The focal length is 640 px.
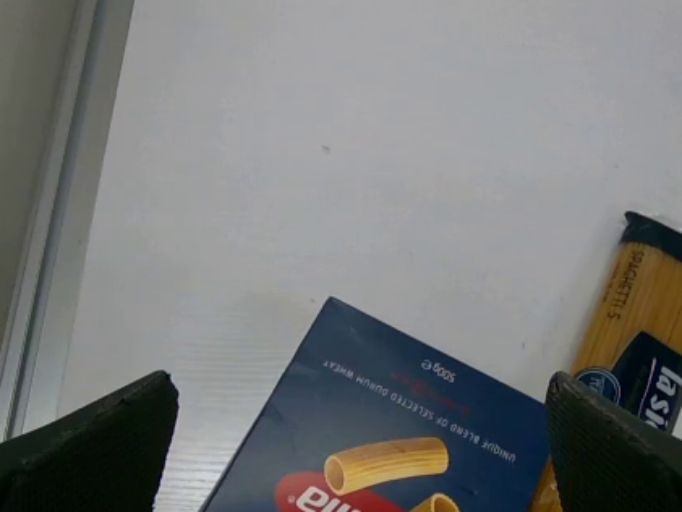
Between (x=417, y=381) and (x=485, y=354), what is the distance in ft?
0.334

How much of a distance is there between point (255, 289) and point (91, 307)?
0.101 m

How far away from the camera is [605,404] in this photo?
0.376 feet

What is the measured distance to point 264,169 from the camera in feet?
1.476

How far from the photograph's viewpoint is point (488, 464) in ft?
0.980

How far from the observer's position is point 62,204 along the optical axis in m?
0.444

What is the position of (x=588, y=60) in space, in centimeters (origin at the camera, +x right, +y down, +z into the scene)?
(19.5, -15.3, 50.0)

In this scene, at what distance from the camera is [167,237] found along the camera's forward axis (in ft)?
1.401

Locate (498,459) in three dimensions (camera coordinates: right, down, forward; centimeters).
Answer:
(7.7, 9.9, 30.0)

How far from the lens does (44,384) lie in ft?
1.275

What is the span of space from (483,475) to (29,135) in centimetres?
38.2

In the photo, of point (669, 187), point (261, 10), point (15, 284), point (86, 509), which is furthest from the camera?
point (261, 10)

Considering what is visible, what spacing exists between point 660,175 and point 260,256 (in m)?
0.296

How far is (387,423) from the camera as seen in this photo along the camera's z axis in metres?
0.304

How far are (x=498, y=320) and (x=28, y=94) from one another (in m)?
0.363

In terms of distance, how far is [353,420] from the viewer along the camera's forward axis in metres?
0.305

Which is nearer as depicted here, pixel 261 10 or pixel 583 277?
pixel 583 277

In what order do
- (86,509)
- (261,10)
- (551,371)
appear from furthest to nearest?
1. (261,10)
2. (551,371)
3. (86,509)

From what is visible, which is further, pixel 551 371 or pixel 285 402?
pixel 551 371

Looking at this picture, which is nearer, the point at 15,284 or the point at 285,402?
the point at 285,402

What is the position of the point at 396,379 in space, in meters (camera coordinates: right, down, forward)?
(0.028, 0.062, 0.314)

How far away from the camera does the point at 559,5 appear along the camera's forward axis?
1.712 feet

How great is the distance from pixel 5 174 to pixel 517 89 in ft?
1.208
